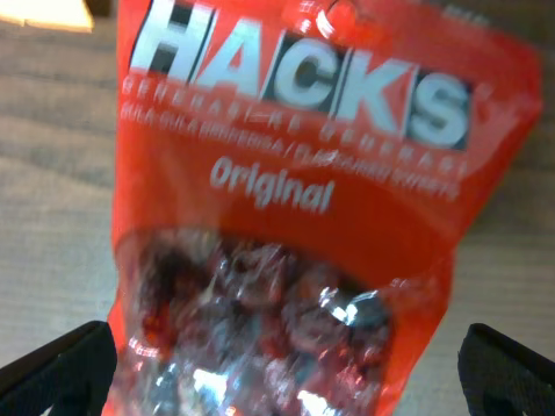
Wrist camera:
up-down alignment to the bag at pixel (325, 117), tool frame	2.0 inches up
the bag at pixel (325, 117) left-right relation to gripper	Right
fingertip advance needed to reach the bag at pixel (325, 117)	0.9 inches
